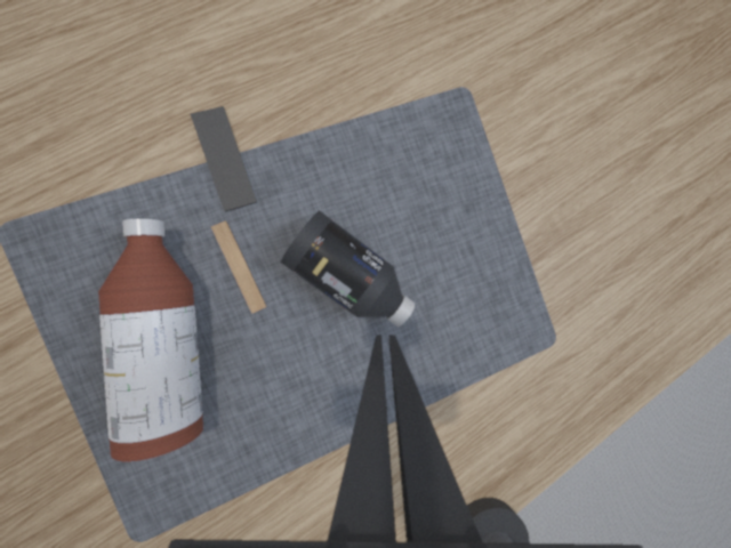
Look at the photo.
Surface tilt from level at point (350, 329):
0°
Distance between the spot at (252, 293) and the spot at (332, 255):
10.3cm
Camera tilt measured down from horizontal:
80°
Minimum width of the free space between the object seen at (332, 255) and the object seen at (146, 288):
8.1cm
